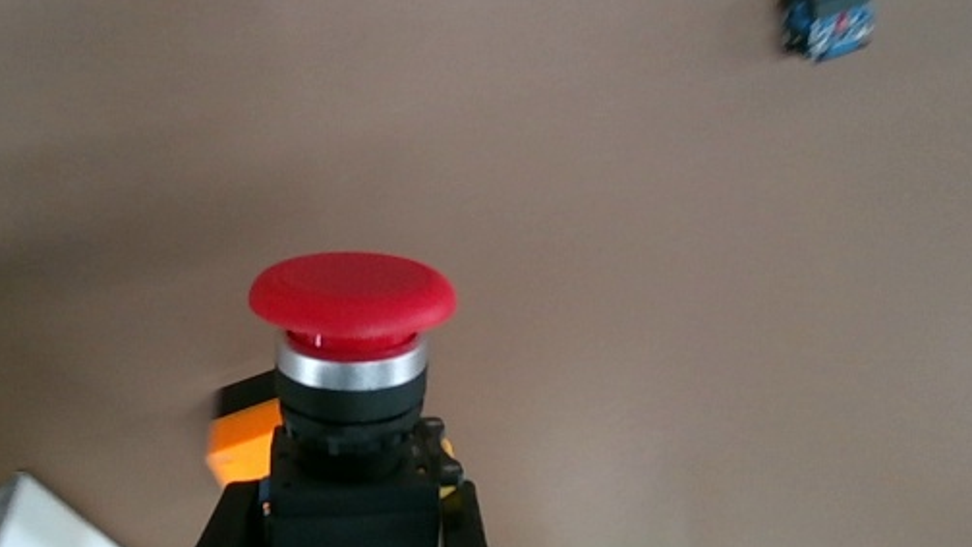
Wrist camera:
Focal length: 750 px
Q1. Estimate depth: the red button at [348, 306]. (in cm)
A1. It's 13.1 centimetres away.

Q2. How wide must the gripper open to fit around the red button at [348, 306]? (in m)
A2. My estimate is 0.037 metres.

